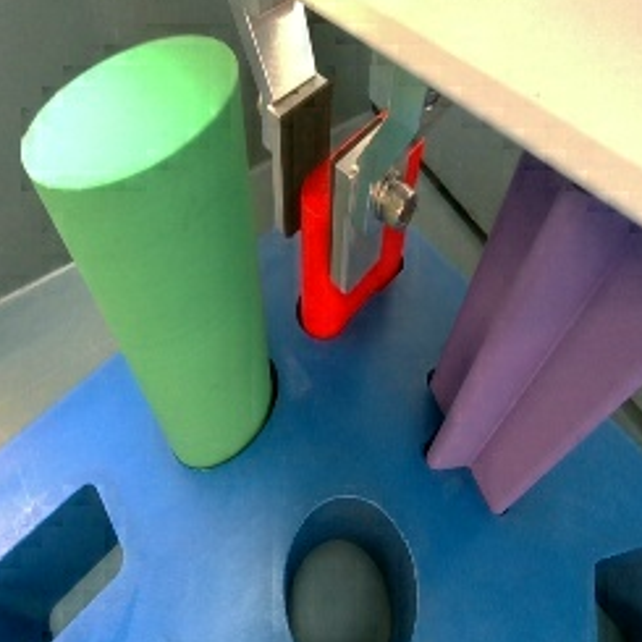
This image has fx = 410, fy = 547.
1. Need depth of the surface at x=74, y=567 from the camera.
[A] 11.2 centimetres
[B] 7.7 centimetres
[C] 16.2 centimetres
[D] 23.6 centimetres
C
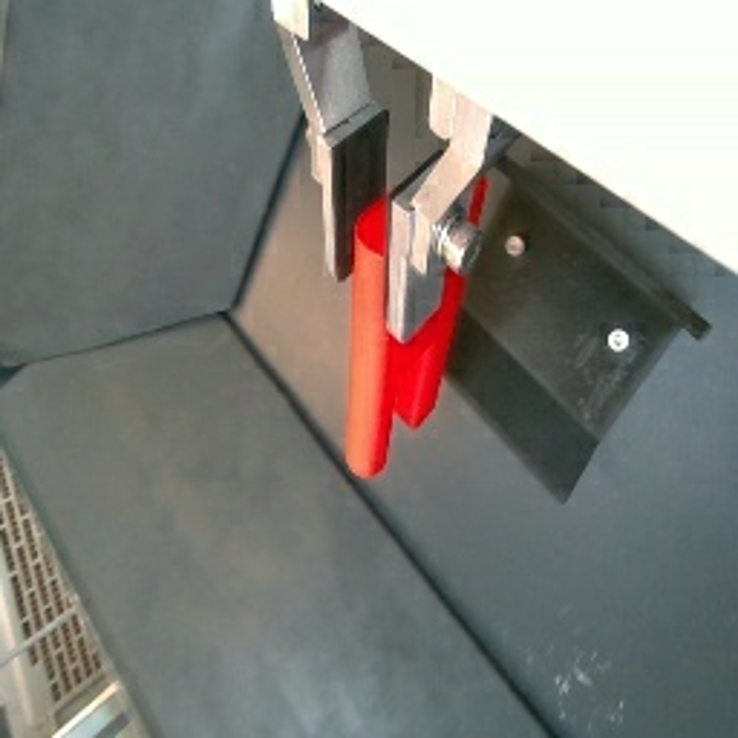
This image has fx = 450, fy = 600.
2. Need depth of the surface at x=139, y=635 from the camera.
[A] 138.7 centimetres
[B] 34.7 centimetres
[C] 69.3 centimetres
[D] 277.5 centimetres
B
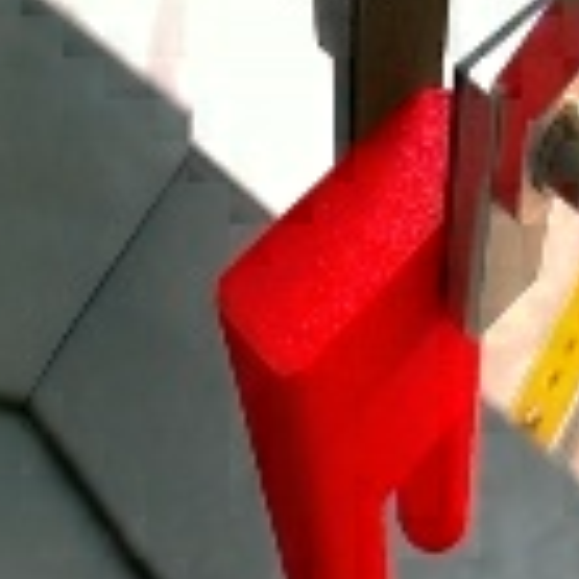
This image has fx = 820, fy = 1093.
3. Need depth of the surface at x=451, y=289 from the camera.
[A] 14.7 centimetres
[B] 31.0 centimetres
A
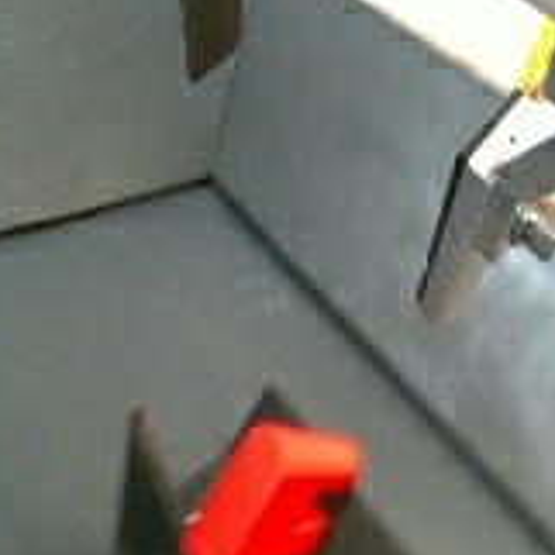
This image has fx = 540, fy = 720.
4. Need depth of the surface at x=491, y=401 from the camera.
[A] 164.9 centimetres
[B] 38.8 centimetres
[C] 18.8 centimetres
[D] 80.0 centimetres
B
